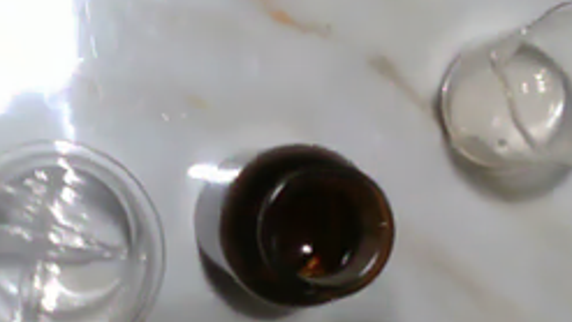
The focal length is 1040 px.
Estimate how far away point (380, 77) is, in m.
0.42
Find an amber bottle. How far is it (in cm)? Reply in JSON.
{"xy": [306, 223], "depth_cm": 32.7}
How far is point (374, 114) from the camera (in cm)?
42.4
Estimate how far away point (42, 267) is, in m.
0.42
